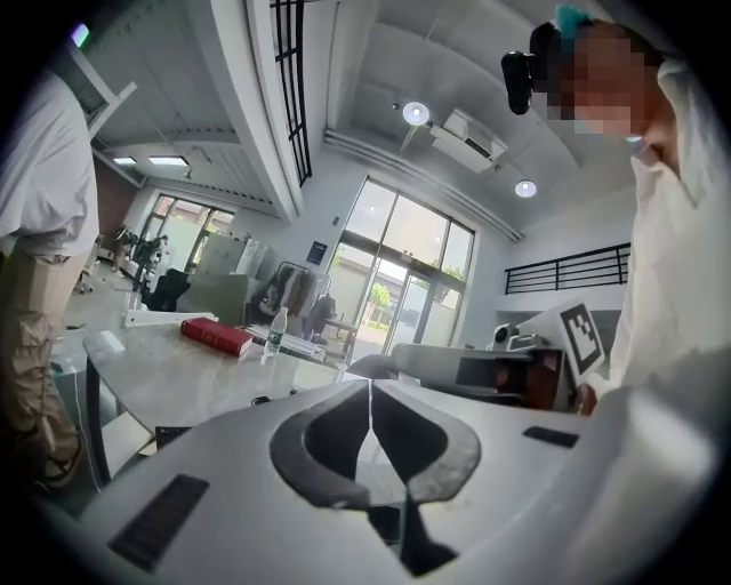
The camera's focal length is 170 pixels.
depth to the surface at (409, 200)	424.3 cm
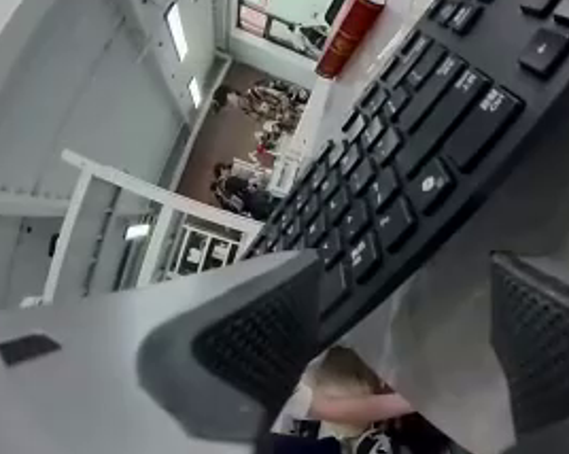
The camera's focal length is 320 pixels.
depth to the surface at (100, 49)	280.1 cm
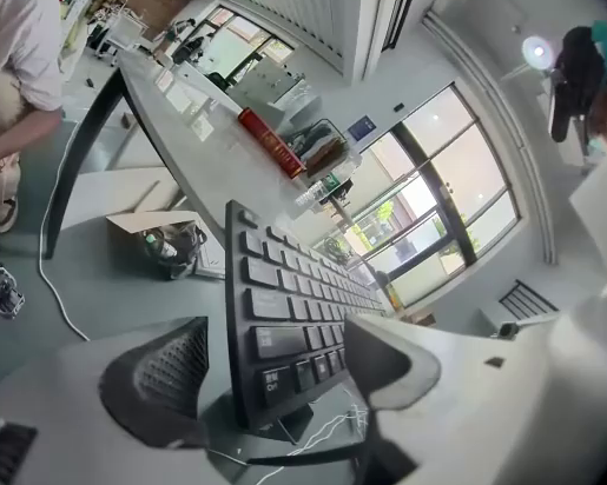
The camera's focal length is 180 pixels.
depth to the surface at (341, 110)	270.0 cm
